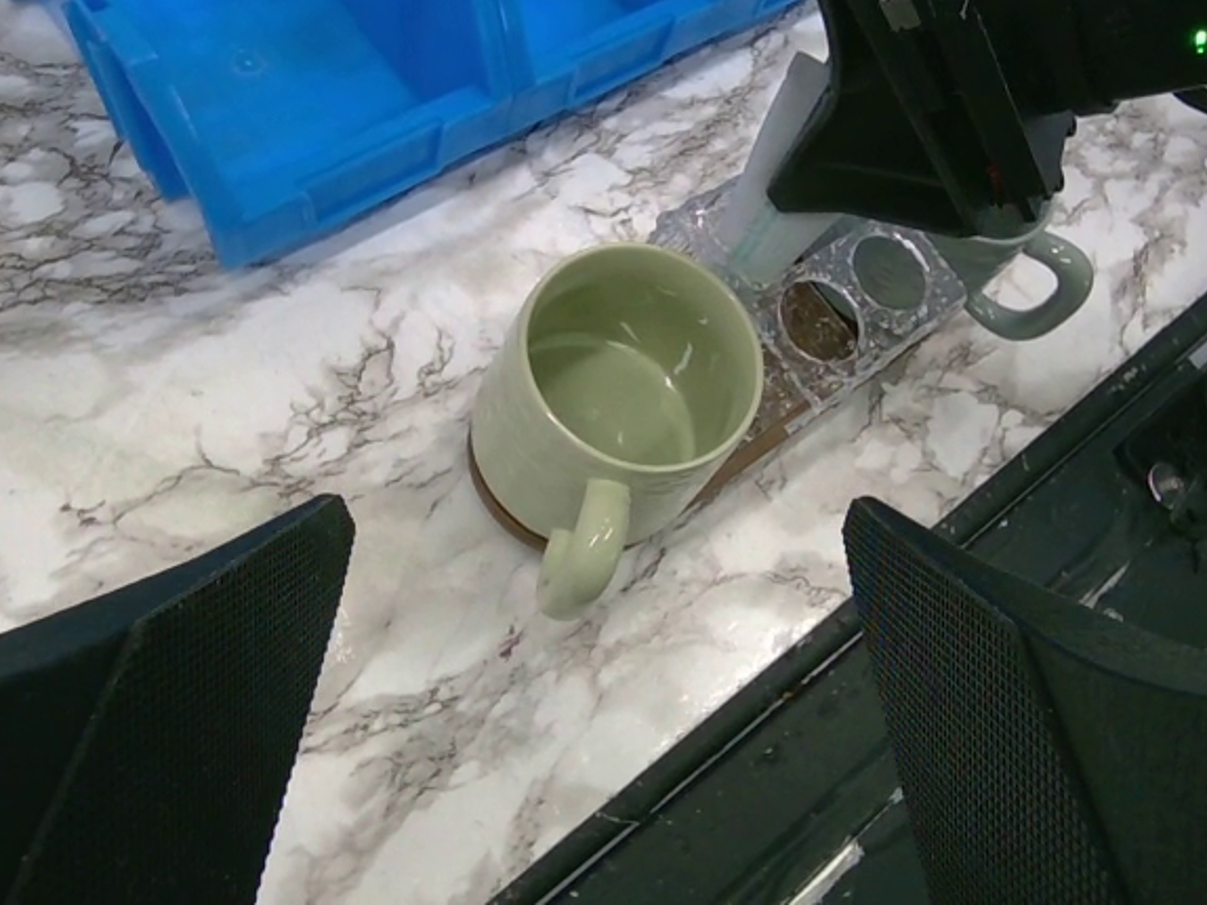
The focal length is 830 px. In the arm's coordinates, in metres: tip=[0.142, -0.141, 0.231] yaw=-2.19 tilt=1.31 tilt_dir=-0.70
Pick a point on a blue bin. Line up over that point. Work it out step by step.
Blue bin: pixel (297, 53)
Going straight down, the gripper lands at: (475, 665)
Offset right in the image ≈ -0.117 m
Offset up in the image ≈ 0.306 m
Image right, in the arm's axes = (cos(yaw), sin(yaw)) = (cos(-2.19), sin(-2.19)) = (-0.580, -0.814)
Image up, in the arm's axes = (-sin(yaw), cos(yaw)) = (0.814, -0.580)
Move = offset right × image right + offset up × image up = -0.117 × (-0.580, -0.814) + 0.306 × (0.814, -0.580) = (0.317, -0.082) m
New position = tip + move = (0.142, -0.141) + (0.317, -0.082) = (0.459, -0.223) m
Distance to move = √(0.317² + (-0.082)²) = 0.327 m
Lined up before the move (within 0.02 m)? 0.327 ≥ 0.02, so no
